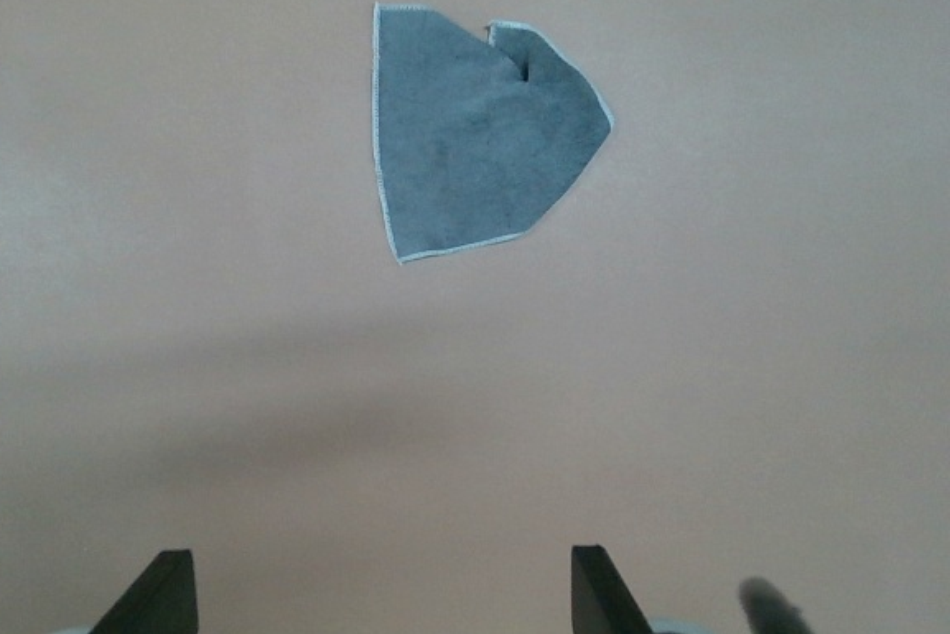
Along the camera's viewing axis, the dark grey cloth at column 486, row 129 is 604 mm out.
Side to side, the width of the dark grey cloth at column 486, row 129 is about 222 mm.
